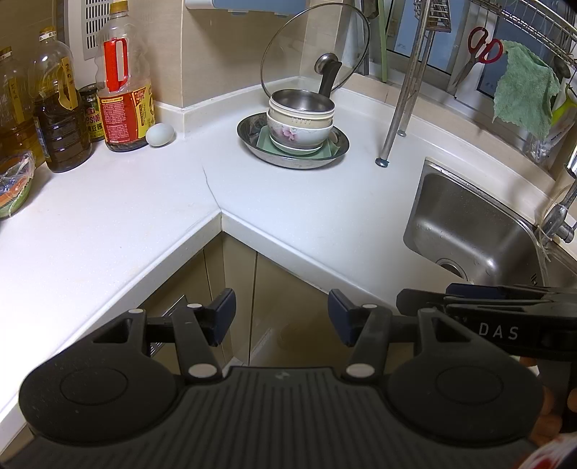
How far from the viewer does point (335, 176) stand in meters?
0.460

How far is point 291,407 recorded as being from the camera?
4.8 centimetres

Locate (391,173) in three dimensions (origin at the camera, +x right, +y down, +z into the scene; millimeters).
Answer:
(224, -108, 500)

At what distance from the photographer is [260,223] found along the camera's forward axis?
13.93 inches

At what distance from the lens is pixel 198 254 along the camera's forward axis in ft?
1.310

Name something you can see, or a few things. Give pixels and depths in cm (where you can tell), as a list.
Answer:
- green square plate (263, 141)
- cream ribbed bowl (299, 116): 41.2 cm
- floral bowl (299, 135): 43.3 cm
- white L-shaped countertop (288, 216): 37.0 cm
- pale egg (160, 134): 44.9 cm
- tap (558, 216)

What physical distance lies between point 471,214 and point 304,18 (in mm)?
729

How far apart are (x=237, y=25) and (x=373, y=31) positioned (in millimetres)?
395

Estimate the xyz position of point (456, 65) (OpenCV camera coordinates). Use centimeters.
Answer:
(53.9, -49.0, 57.2)

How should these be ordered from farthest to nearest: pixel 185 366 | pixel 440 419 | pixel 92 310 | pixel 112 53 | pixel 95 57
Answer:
pixel 95 57 → pixel 112 53 → pixel 92 310 → pixel 185 366 → pixel 440 419

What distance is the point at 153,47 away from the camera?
40.9 cm

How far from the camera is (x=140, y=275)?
0.897 feet

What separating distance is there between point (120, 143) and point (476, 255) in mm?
922

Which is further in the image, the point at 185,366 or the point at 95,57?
the point at 95,57

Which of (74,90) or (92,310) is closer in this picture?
(92,310)

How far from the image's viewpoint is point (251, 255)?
1.380ft

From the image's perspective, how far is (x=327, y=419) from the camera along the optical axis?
4.4 cm

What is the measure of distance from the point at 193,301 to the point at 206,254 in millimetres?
102
